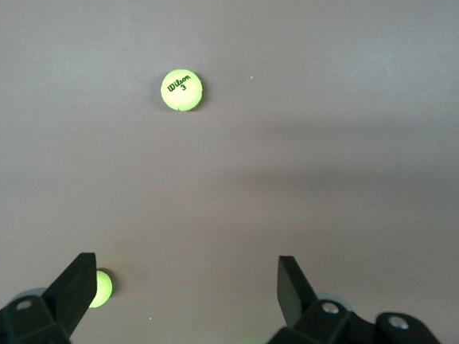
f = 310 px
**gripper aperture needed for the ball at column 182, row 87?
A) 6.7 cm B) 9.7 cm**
A

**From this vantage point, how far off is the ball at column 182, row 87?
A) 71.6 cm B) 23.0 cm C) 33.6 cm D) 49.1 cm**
D

